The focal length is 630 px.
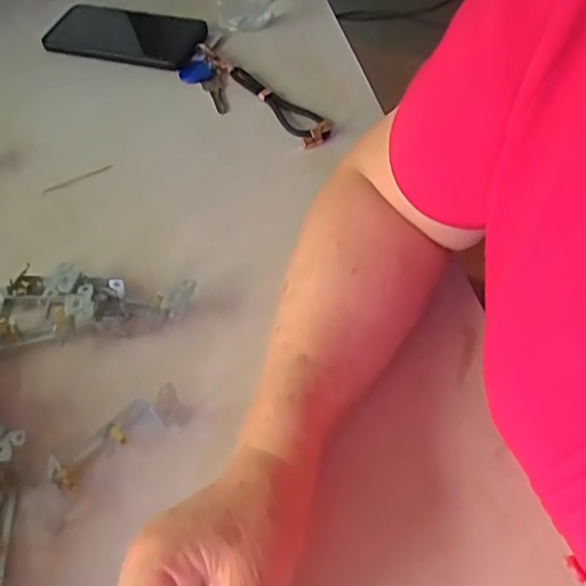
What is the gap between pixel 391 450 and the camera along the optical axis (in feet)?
1.274

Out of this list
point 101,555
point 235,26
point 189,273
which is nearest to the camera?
point 101,555

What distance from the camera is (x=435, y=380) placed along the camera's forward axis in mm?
421

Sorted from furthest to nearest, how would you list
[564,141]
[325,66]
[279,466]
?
[325,66], [279,466], [564,141]

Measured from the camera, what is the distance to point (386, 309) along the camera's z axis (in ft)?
1.307

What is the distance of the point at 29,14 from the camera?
2.110 feet

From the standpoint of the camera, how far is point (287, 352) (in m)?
0.375

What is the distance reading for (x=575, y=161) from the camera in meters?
0.253

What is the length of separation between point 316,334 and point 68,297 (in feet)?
0.622

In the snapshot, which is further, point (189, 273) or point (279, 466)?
point (189, 273)

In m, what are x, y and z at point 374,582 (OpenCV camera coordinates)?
(0.045, 0.160, 0.345)

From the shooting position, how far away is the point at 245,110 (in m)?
0.600

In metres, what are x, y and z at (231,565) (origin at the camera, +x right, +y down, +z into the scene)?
(-0.028, 0.124, 0.286)

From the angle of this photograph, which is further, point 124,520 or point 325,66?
point 325,66

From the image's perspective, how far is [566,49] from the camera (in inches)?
9.48

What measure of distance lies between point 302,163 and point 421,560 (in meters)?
0.342

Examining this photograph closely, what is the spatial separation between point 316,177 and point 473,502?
0.988 feet

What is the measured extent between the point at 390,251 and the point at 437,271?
5.4cm

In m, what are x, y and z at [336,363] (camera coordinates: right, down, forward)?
(0.026, 0.041, 0.370)

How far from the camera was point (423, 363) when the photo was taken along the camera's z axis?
0.426 meters

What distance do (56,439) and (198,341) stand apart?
0.369 ft

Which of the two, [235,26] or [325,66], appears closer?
[325,66]
